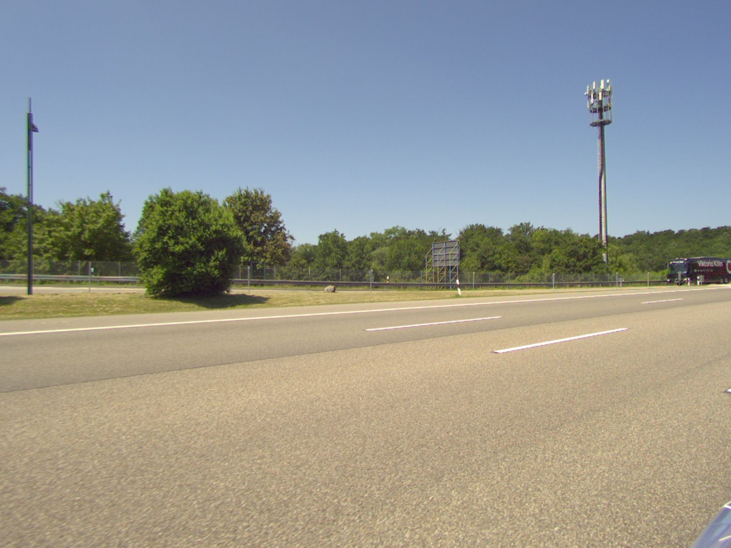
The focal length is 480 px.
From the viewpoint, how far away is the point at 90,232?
128 feet

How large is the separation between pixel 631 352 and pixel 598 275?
59866mm

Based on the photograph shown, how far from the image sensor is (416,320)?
13838 millimetres

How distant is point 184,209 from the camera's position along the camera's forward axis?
899 inches

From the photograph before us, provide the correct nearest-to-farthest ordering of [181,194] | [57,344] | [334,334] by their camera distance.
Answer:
[57,344], [334,334], [181,194]

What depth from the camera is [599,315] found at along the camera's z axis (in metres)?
16.2

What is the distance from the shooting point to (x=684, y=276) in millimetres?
61486

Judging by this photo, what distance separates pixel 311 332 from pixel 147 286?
47.2 ft

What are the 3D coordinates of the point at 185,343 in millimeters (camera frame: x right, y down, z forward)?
(-3479, 1302, 9148)

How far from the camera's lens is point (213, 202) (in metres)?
24.8

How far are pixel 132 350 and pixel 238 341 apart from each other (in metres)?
1.96

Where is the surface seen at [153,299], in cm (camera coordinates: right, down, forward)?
(-1004, 116, 2238)

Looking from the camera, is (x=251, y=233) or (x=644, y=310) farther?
(x=251, y=233)

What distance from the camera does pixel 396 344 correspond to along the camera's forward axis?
9397mm

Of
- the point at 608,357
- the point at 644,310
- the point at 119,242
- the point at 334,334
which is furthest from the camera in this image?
the point at 119,242

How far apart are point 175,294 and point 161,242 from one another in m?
2.84

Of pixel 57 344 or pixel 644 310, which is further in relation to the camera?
pixel 644 310

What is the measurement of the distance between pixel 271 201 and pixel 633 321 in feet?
118

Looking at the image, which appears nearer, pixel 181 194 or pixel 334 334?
pixel 334 334

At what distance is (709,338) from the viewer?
1093 centimetres

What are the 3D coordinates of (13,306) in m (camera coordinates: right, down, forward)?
(-13.35, 1.20, 17.80)

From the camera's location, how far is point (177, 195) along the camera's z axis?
22.6m

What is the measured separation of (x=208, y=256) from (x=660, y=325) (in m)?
19.3
